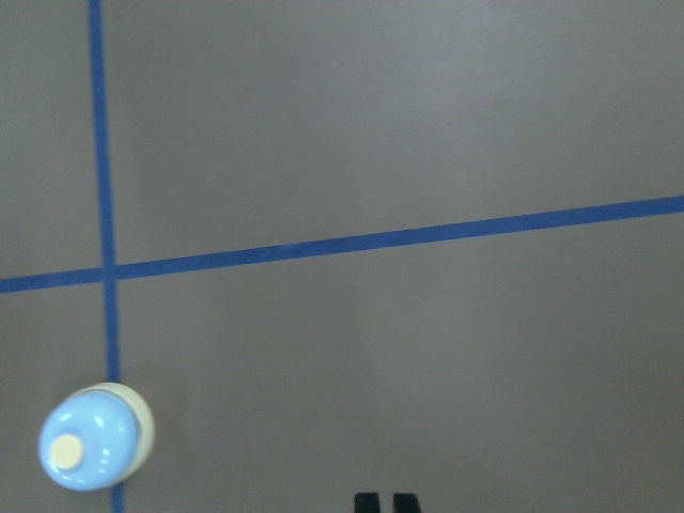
From the lens, the spot at [190, 379] is about 32 cm away.
The camera is separated from the spot at [431, 418] by 30 cm.
The depth at the spot at [603, 134] is 30 cm.
